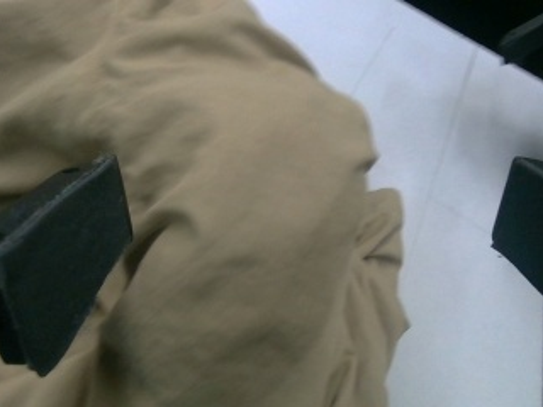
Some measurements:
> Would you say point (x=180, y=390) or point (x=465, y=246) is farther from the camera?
Point (x=465, y=246).
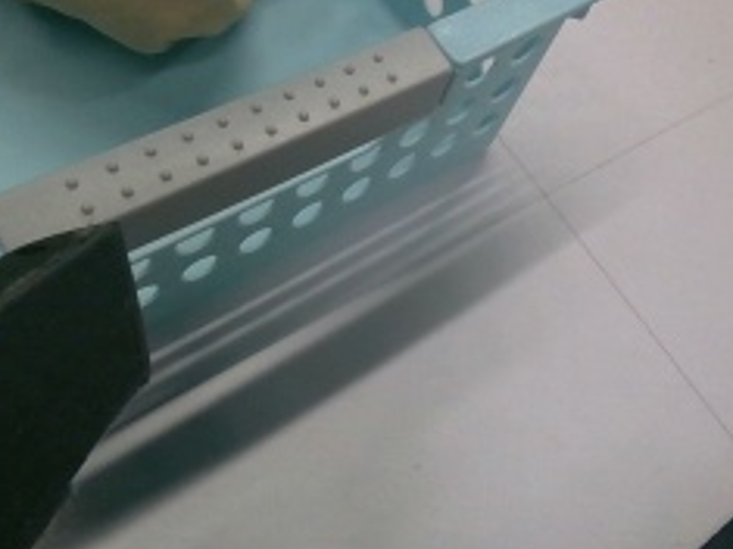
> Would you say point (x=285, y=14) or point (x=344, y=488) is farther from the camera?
Point (x=285, y=14).
